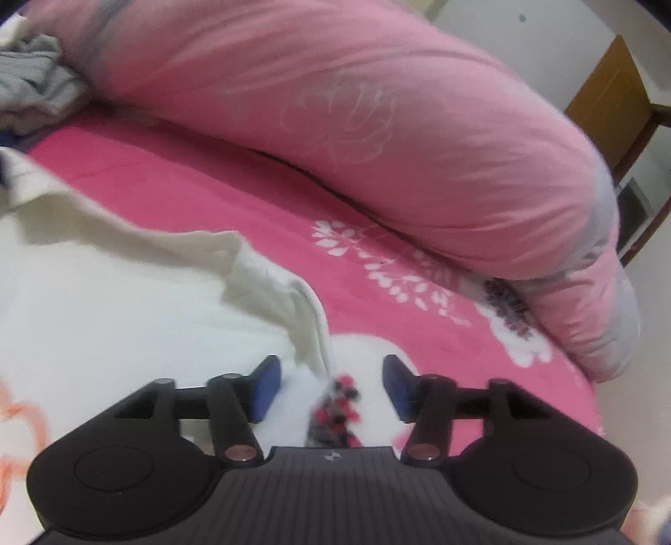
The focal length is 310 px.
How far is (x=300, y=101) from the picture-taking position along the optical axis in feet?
0.75

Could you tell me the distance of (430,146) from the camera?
0.822 feet

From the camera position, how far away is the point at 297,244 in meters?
0.27

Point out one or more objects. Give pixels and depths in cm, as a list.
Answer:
- white garment [105,302]: 14.8 cm
- rolled pink quilt [378,126]: 24.1 cm
- bed [218,197]: 25.7 cm

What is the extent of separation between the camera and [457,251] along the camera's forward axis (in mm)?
347

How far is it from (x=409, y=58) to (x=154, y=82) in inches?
9.39

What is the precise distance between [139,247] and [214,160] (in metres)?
0.16

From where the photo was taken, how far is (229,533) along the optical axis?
0.04 metres

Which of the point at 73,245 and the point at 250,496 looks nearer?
the point at 250,496

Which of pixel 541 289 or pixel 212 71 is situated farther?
pixel 541 289

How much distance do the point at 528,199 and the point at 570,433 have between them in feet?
1.01

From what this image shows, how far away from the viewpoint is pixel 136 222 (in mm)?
194

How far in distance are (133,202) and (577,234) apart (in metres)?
0.48

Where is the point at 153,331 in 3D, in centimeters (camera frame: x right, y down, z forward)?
(-10.2, 2.5, 15.5)

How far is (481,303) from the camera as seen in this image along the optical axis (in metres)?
0.38

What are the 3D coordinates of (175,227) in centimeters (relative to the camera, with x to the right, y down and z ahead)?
(-11.9, -4.5, 21.1)

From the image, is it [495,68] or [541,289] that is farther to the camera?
[541,289]

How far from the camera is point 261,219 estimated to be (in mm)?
265
